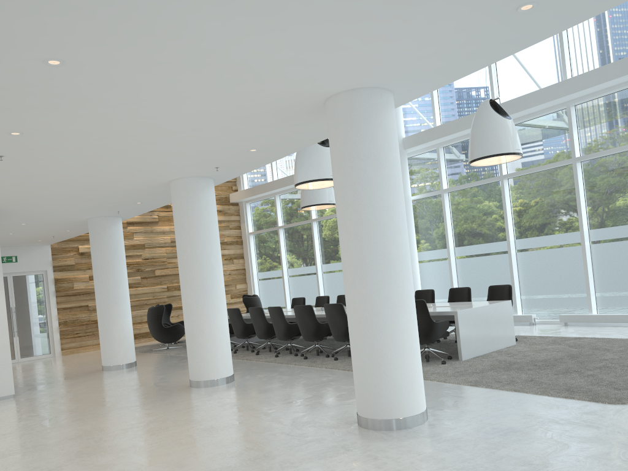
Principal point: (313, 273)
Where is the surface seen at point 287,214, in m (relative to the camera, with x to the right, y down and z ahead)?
(-0.84, -1.87, 17.49)

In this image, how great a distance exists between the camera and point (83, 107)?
4.68 meters

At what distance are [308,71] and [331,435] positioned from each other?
316 centimetres

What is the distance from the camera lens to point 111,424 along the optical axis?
247 inches

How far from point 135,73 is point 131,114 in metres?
0.96

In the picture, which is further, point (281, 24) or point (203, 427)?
point (203, 427)

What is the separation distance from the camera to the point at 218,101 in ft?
16.0

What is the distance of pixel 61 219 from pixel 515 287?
31.0 feet

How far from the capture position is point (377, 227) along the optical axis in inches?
193

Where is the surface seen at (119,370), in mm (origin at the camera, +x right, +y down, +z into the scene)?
(-3896, 1939, 10881)

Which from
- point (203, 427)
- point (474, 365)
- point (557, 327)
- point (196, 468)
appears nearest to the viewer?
point (196, 468)

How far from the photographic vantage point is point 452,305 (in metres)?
9.11

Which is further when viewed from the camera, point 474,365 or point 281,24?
point 474,365

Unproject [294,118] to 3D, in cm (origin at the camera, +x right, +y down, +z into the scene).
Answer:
(-20, -160, 562)

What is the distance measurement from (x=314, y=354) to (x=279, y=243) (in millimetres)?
8030

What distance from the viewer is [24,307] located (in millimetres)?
14684

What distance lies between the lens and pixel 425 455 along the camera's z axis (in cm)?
416

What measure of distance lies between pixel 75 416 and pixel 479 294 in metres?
8.94

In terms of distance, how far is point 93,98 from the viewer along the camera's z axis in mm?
4490

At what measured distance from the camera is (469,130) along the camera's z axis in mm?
11947

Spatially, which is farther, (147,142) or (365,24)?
(147,142)

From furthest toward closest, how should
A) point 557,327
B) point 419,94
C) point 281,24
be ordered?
point 557,327 → point 419,94 → point 281,24

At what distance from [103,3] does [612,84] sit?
9375 mm
